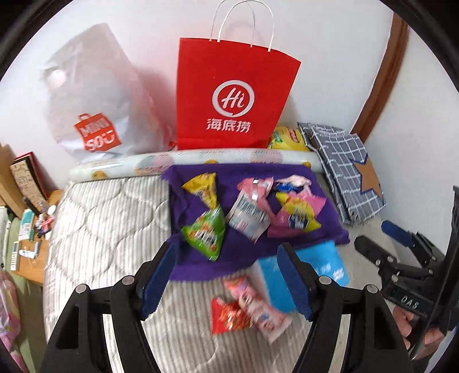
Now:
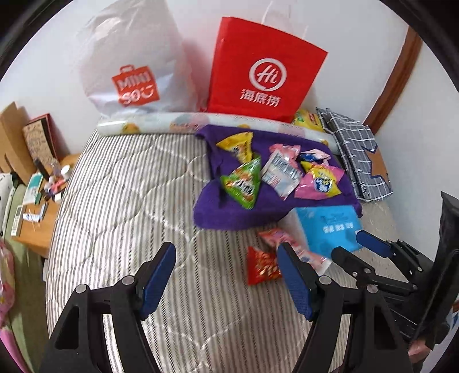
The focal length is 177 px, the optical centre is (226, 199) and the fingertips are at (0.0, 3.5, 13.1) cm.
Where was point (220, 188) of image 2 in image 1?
[181, 241]
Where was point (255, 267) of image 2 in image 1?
[219, 318]
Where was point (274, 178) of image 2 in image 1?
[241, 222]
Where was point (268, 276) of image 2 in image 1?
[232, 326]
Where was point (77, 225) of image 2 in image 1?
[62, 275]
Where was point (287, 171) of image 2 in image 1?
[255, 213]
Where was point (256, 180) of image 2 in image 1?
[219, 229]
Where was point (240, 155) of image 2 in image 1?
[205, 199]
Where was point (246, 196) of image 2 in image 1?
[209, 246]
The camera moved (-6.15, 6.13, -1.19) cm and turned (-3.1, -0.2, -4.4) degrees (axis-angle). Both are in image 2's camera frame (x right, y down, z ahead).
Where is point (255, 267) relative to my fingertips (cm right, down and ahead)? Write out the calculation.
Match in image 1: (219, 318)
Lens distortion: too large to triangulate
Estimated depth ≈ 22.6 cm
Right of the camera ≈ 4.0 cm
Down from the camera ≈ 9.3 cm
Offset = (right, down, depth) − fingertips = (4.0, 9.3, 22.6) − (0.0, 3.5, 13.1) = (4.0, 5.8, 9.5) cm
Between the fingers? no
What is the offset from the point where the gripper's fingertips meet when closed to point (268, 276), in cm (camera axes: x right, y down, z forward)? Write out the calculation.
Match in image 1: (232, 326)
Lens distortion: too large to triangulate
Estimated depth ≈ 22.1 cm
Right of the camera ≈ 5.8 cm
Down from the camera ≈ 10.6 cm
Offset = (right, down, depth) − fingertips = (5.8, 10.6, 22.1) − (0.0, 3.5, 13.1) = (5.8, 7.1, 9.0) cm
Between the fingers? no
